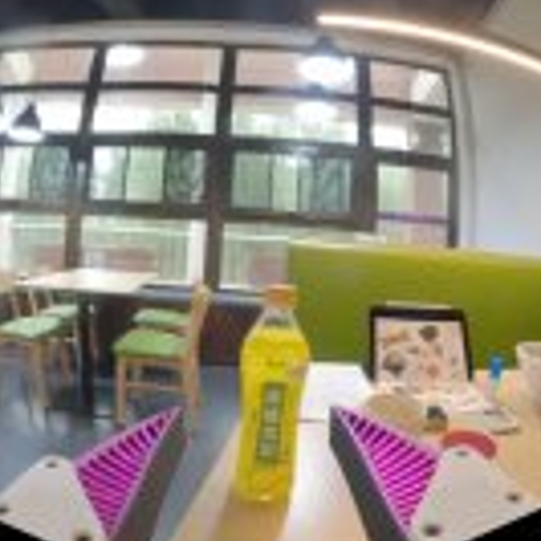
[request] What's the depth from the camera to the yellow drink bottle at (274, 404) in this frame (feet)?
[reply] 1.0
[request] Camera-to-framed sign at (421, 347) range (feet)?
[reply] 2.4
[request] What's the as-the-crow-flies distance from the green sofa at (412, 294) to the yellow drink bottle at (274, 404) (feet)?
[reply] 3.7
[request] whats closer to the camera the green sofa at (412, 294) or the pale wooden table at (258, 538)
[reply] pale wooden table
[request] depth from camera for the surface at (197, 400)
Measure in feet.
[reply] 7.1
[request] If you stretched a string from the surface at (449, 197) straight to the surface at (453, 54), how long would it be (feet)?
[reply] 5.0
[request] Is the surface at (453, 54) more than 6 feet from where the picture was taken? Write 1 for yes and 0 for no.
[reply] 1
